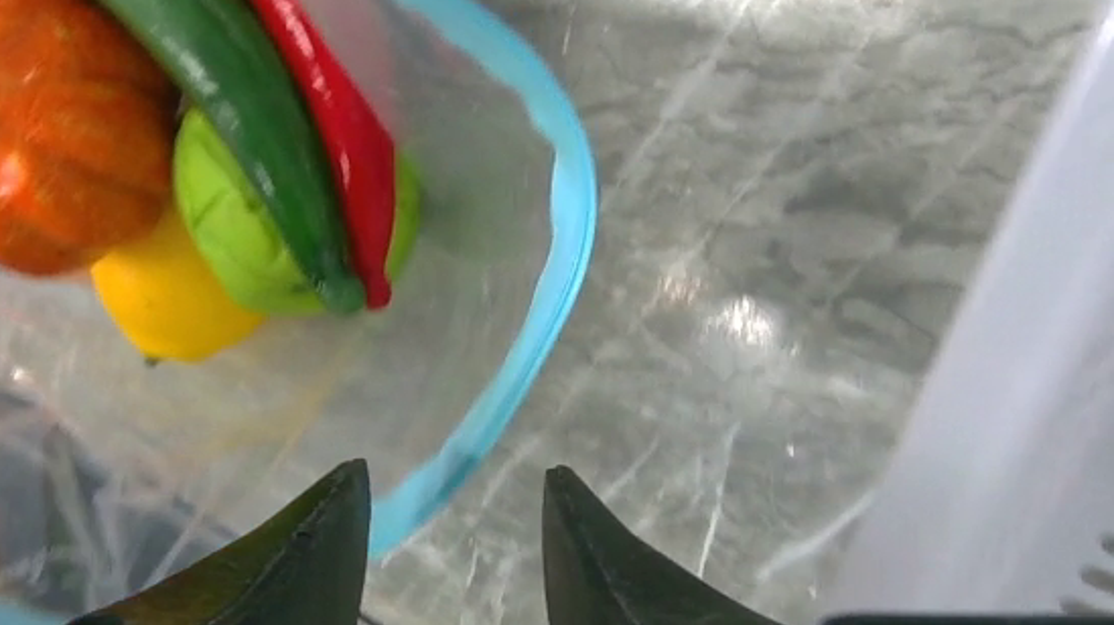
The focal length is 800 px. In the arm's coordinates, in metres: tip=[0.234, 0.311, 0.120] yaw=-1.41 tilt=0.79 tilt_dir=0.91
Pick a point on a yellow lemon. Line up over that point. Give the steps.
Yellow lemon: at (161, 293)
Spot straight below the gripper: (672, 351)
Offset right in the image ~ -0.141 m
Offset up in the image ~ 0.013 m
Image right, in the arm's axes = (cos(yaw), sin(yaw)) = (cos(-1.41), sin(-1.41)) = (0.160, -0.987)
Image up, in the arm's axes = (-sin(yaw), cos(yaw)) = (0.987, 0.160)
Move = offset right * image right + offset up * image up = -0.141 * (0.160, -0.987) + 0.013 * (0.987, 0.160) = (-0.010, 0.141) m
Target = tip + move = (0.234, 0.311) + (-0.010, 0.141) = (0.224, 0.452) m
Distance to move = sqrt((-0.010)**2 + 0.141**2) = 0.141 m
Lined up already (within 0.02 m)? 0.141 >= 0.02, so no
